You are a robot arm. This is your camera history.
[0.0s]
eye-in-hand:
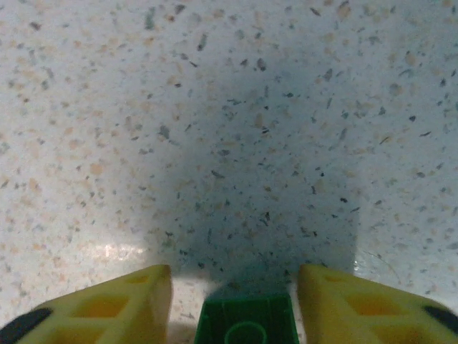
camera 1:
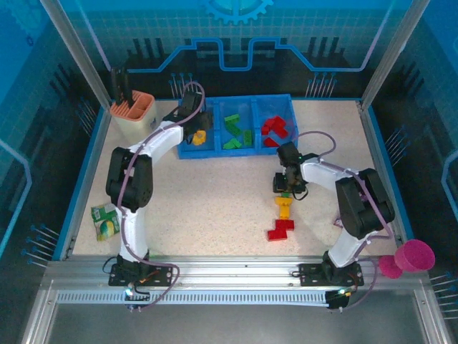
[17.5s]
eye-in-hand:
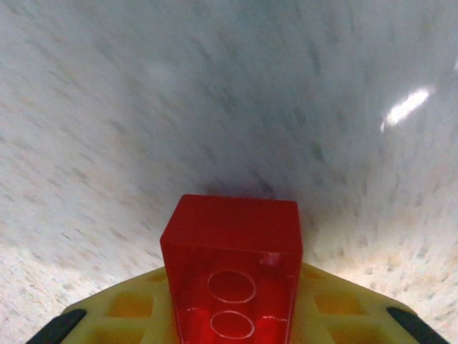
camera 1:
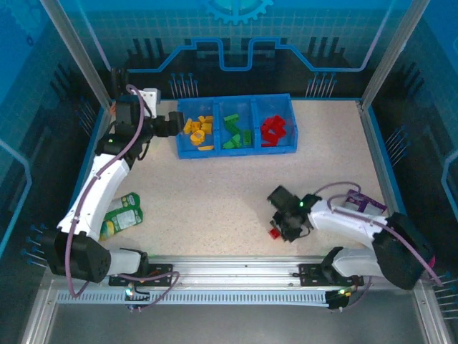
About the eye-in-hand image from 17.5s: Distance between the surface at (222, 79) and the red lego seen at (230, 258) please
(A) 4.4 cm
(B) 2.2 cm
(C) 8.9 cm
(A) 4.4 cm

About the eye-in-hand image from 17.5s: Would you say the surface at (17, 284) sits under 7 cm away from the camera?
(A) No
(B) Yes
(A) No

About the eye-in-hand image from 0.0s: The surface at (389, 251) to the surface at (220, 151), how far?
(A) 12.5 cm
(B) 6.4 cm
(B) 6.4 cm

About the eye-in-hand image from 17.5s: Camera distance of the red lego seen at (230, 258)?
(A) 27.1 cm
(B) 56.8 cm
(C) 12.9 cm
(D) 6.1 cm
(D) 6.1 cm

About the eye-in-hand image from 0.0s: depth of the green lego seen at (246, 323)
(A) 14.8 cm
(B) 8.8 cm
(B) 8.8 cm

